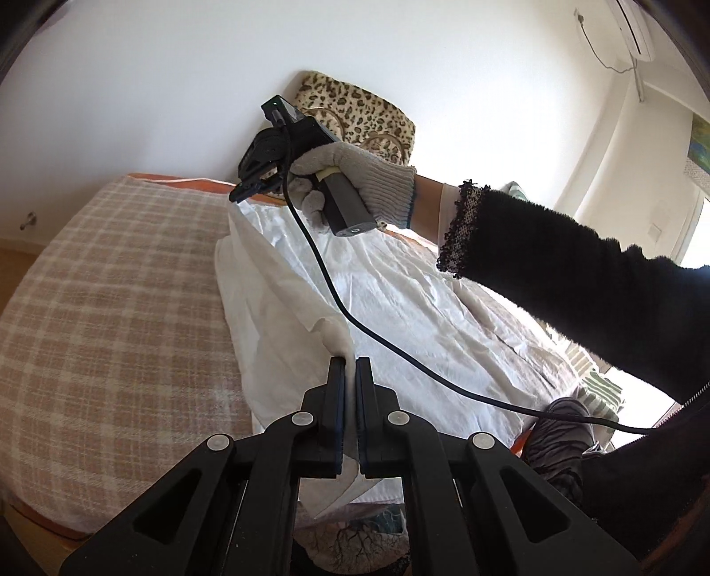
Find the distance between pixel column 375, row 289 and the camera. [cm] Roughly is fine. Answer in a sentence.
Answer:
Along the camera's viewing axis, pixel column 375, row 289 is 42 centimetres out.
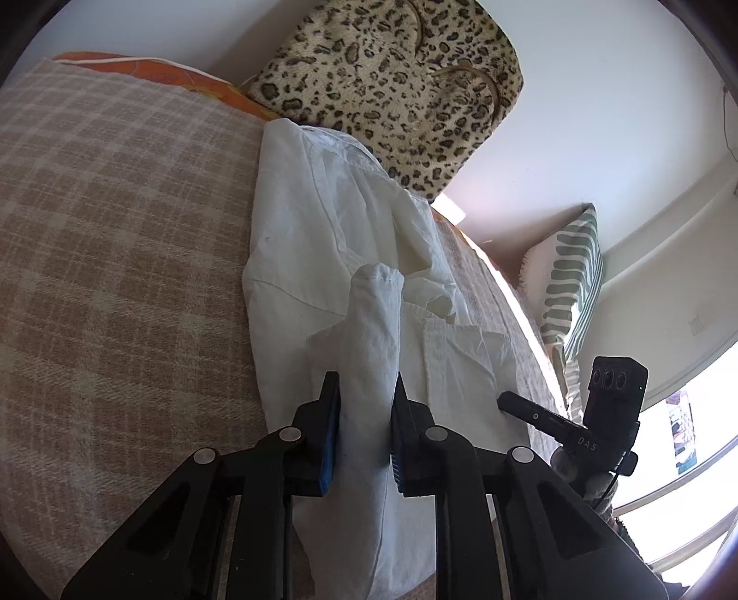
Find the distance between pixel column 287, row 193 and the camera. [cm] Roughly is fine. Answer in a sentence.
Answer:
Along the camera's viewing axis, pixel column 287, row 193 is 18 centimetres out.
